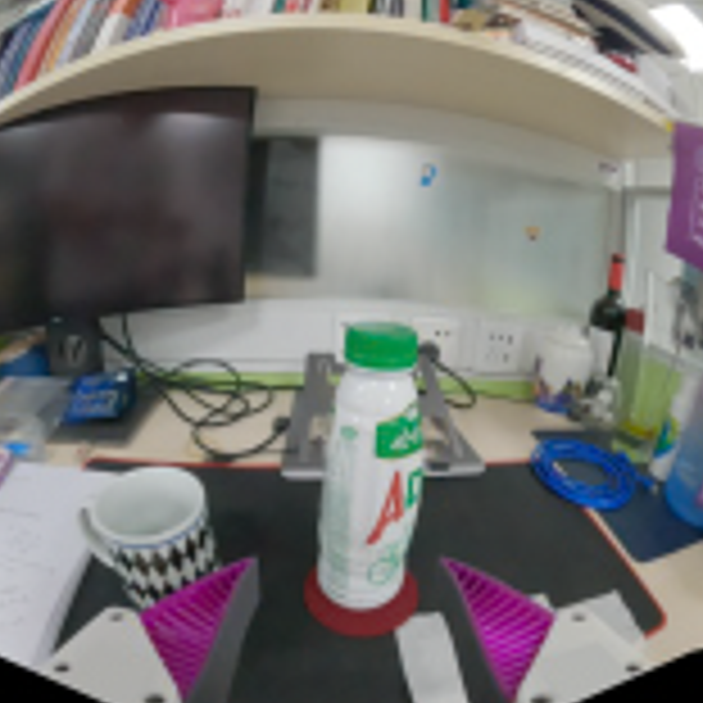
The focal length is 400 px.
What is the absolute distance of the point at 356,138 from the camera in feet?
2.080

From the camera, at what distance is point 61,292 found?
48.8 centimetres

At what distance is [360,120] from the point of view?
623 millimetres

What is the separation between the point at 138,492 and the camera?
0.822 feet

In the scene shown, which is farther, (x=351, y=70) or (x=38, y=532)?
(x=351, y=70)

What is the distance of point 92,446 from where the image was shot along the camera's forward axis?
45.9cm

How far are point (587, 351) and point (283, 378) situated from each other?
0.547 m

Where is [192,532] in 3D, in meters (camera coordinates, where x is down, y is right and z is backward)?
(0.113, -0.102, -0.219)

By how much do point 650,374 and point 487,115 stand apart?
1.785 ft

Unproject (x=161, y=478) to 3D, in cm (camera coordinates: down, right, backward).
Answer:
(9.0, -14.2, -25.9)

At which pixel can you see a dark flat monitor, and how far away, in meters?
(88,210), 0.473 meters

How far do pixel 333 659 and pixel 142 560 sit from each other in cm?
15.6

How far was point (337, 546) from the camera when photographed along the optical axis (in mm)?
245

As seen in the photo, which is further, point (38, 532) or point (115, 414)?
point (115, 414)

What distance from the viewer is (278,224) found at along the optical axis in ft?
2.184

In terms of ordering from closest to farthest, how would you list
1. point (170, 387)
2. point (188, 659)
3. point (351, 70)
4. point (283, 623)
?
point (188, 659), point (283, 623), point (351, 70), point (170, 387)

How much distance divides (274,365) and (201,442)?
9.73 inches

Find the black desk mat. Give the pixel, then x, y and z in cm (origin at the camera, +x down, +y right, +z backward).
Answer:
(514,514), at (17.6, 18.4, -38.7)

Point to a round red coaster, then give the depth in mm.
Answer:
(365, 623), 254 mm

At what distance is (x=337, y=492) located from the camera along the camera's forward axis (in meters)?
0.235
